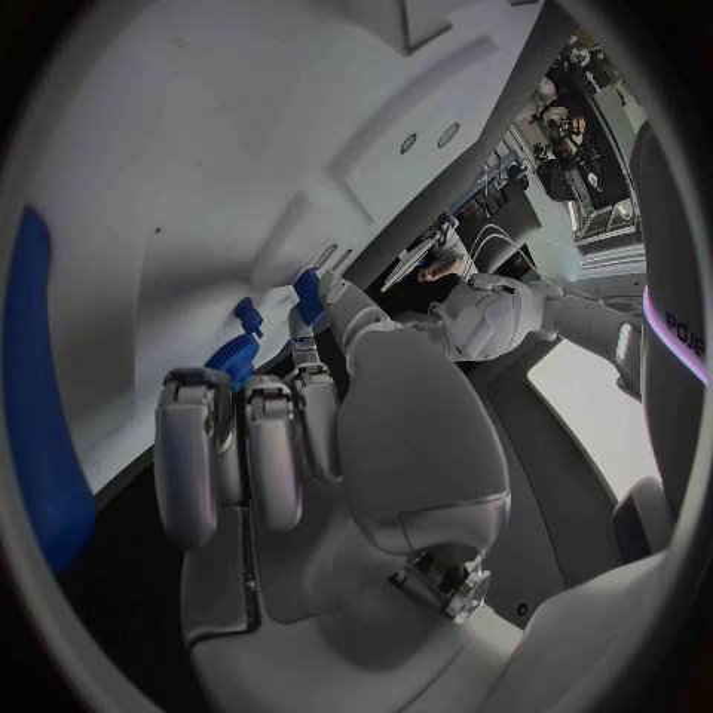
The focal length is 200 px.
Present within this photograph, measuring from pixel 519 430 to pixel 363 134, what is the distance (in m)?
2.34

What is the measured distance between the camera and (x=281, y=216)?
82 mm

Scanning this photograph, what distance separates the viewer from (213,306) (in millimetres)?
90

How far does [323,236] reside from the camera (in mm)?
116

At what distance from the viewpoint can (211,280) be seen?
75 millimetres

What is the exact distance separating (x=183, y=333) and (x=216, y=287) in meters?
0.03

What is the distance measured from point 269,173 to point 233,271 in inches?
1.74

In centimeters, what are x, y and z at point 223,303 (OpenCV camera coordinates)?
(-7.1, -2.4, 9.7)

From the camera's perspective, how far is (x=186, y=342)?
3.52 inches

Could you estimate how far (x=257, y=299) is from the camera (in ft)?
0.42

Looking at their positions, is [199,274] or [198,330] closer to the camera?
[199,274]

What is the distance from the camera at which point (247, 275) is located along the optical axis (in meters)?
0.10

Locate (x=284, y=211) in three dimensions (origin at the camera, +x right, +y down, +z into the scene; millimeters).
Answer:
(-31, -54, 80)

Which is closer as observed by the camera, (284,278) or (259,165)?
(259,165)

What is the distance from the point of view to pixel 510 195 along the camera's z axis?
931mm

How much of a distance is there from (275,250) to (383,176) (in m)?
0.07

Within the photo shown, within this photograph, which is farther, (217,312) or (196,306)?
(217,312)
